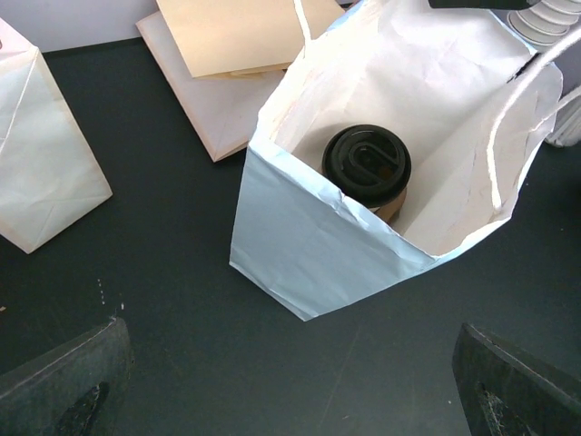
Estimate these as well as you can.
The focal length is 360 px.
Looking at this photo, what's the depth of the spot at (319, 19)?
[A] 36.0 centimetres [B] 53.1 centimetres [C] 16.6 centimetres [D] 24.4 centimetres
B
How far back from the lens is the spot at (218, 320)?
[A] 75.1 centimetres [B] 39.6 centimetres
B
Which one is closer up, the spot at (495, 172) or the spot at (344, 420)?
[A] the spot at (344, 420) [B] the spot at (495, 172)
B
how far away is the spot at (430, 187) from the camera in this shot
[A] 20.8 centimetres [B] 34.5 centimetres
B
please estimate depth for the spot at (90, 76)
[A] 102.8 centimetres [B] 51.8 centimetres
B
